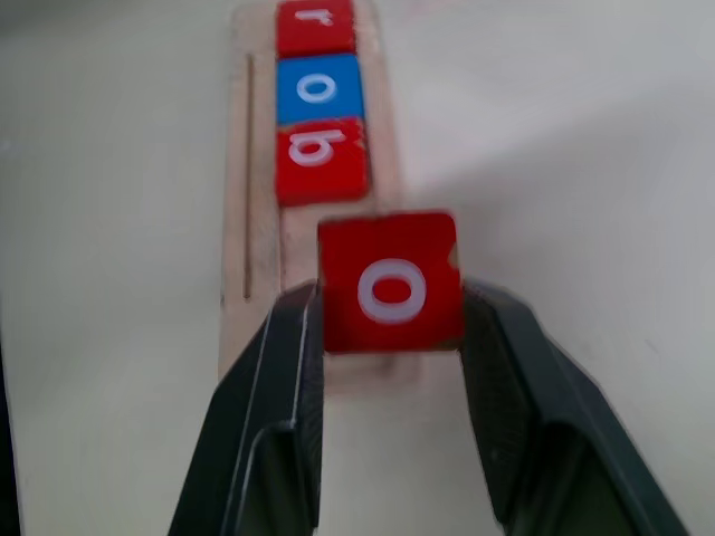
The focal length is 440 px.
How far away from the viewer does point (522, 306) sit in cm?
7.8

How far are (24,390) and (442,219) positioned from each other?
5.47 inches

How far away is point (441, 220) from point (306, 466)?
0.061 meters

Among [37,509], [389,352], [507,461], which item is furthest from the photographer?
[37,509]

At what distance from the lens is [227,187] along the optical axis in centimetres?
15.9

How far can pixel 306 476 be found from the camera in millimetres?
64

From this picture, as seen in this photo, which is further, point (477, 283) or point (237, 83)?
point (237, 83)

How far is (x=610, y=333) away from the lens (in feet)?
0.427

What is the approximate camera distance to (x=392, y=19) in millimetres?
187

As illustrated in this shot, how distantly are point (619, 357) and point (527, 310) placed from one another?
0.239 feet

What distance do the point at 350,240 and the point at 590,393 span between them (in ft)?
0.188

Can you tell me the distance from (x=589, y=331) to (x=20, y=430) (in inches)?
6.86

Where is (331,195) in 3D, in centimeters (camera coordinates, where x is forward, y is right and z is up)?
(14.7, -0.7, 2.4)

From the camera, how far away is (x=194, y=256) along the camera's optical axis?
149mm

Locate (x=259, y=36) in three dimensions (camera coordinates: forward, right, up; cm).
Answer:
(18.6, -3.9, 9.8)

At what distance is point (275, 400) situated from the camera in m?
0.062

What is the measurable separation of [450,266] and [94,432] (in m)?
0.116

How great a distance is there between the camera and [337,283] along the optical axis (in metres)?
0.098

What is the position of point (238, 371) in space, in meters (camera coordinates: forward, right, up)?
(0.067, -0.017, -0.016)

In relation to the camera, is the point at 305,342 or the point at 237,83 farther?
the point at 237,83

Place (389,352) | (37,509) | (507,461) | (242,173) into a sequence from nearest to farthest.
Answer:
(507,461) → (389,352) → (37,509) → (242,173)

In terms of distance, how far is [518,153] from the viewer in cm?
15.7
